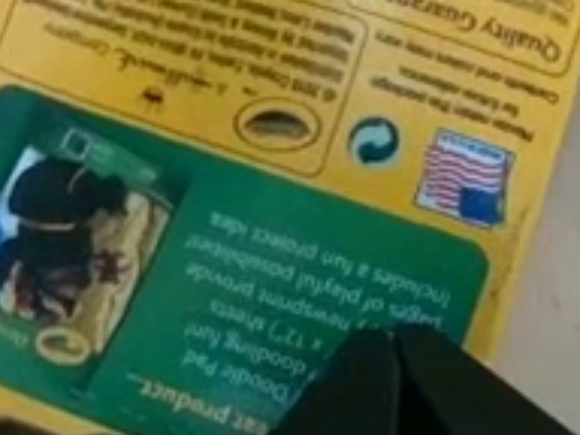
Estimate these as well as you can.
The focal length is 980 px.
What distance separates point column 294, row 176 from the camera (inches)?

Estimated at 4.0 in.

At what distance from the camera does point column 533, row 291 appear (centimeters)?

I'd estimate 10.7 cm.

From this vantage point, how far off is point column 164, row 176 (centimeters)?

The camera is 10.2 cm from point column 164, row 176.

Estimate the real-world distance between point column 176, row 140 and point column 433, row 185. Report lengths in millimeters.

Close to 27 mm.

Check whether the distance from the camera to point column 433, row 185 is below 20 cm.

Yes

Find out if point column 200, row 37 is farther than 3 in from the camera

Yes

